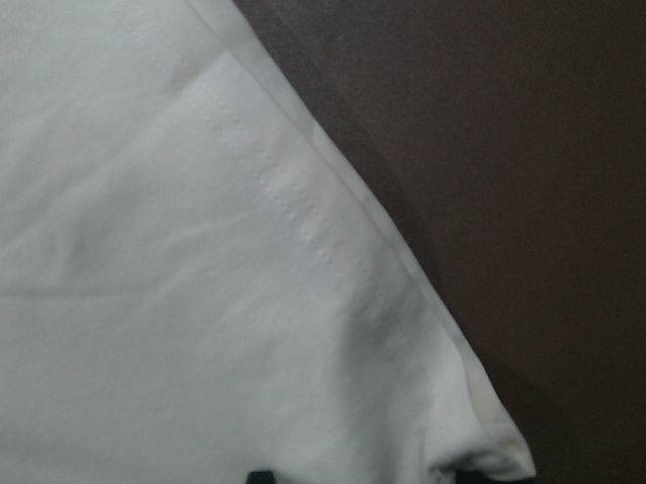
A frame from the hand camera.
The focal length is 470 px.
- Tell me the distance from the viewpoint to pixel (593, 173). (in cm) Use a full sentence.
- From the viewpoint of this photo, pixel (593, 173) is 14.2 centimeters away.
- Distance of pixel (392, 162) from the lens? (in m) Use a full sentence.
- The z-distance from the camera to pixel (392, 162) is 0.145 meters.
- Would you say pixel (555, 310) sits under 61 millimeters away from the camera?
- no
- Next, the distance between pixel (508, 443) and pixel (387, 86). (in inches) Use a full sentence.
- Pixel (508, 443) and pixel (387, 86) sit about 4.3 inches from each other.
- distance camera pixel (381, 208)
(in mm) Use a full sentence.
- Relative to the camera, pixel (381, 208) sits at a depth of 144 millimeters.
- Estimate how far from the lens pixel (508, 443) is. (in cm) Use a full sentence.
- The distance between the lens and pixel (508, 443) is 12.4 centimeters.
